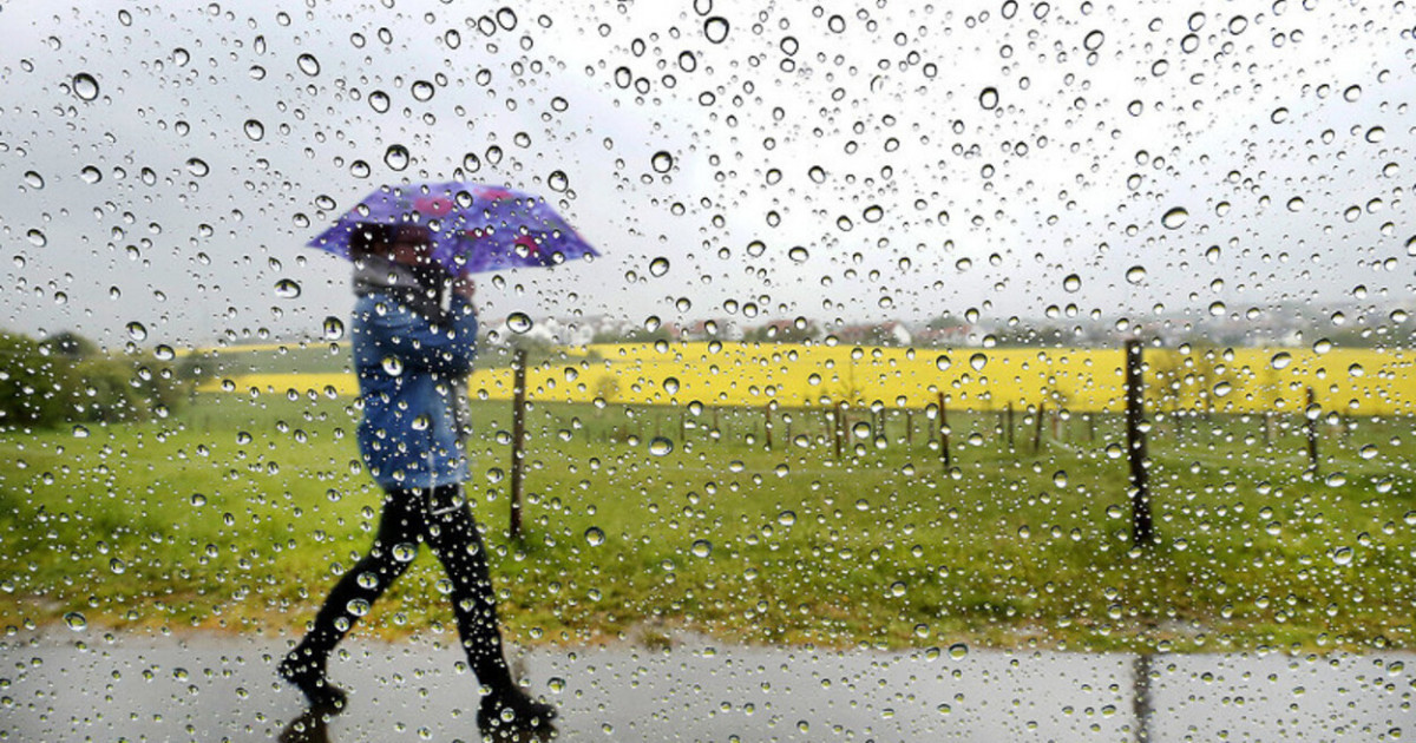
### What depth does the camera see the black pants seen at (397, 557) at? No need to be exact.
2.54 meters

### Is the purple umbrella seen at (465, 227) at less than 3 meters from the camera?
Yes

